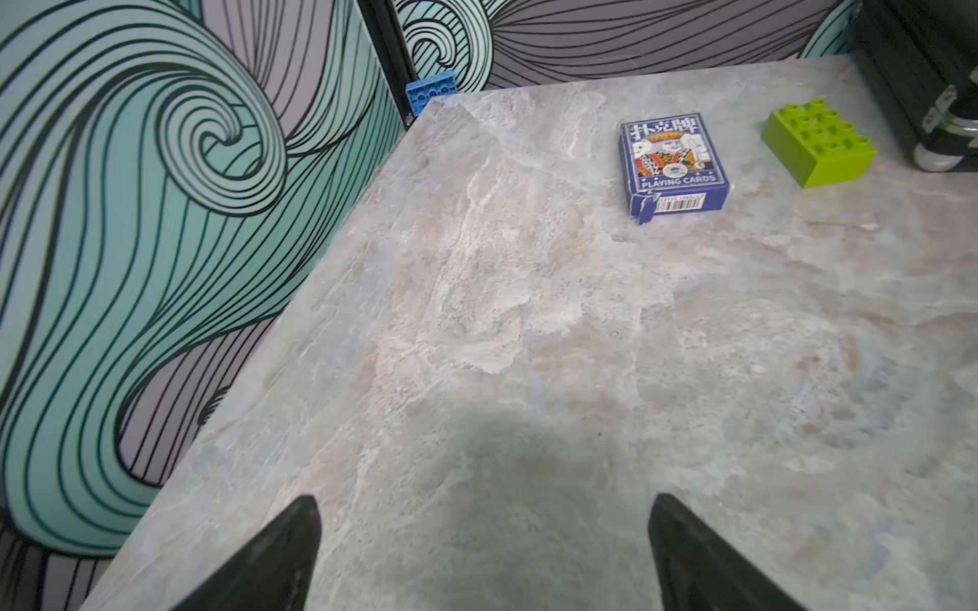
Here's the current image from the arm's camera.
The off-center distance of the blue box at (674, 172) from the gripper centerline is 5.4 in right.
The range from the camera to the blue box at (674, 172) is 9.7 in.
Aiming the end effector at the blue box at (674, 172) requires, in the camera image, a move up.
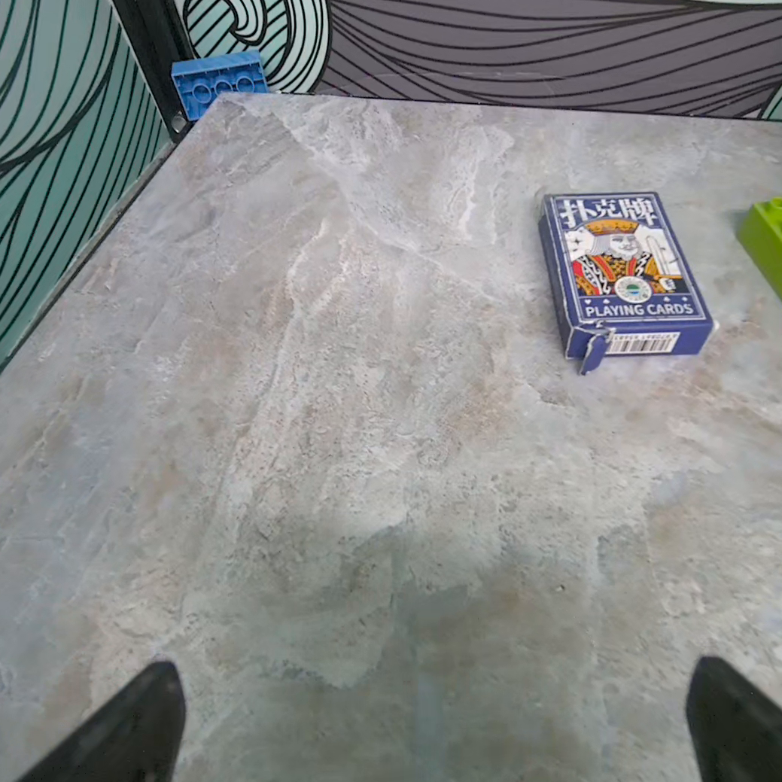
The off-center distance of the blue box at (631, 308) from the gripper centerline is 3.4 in right.
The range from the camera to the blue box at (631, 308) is 8.8 in.
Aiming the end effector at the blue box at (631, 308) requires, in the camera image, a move up.
